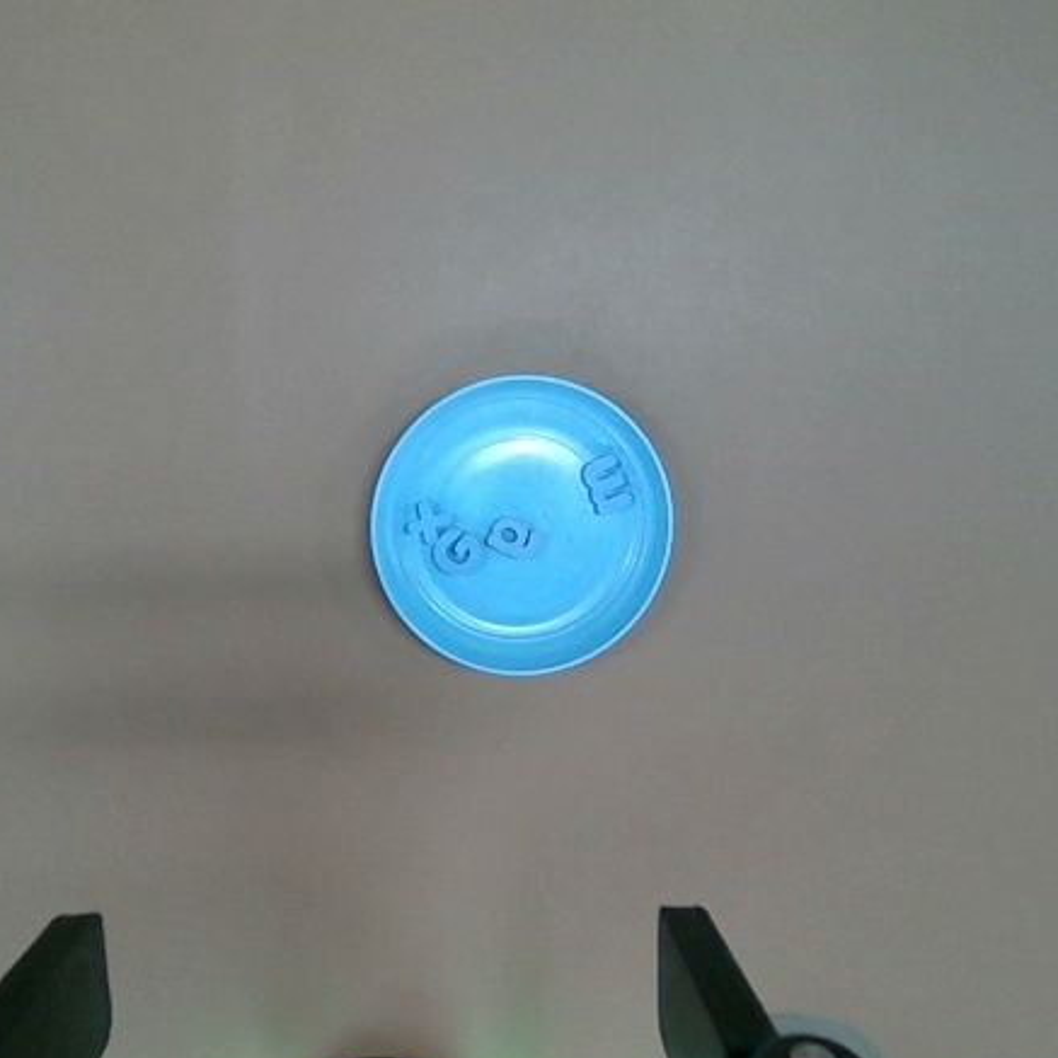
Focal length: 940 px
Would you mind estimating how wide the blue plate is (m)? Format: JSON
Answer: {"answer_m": 0.197}
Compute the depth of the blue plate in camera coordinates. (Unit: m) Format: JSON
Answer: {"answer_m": 0.631}
